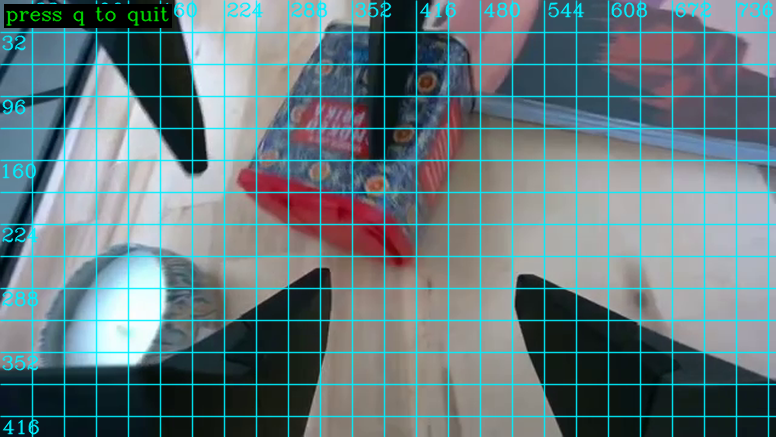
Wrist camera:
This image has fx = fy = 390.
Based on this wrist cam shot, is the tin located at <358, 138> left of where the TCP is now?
yep

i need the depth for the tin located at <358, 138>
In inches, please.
5.5

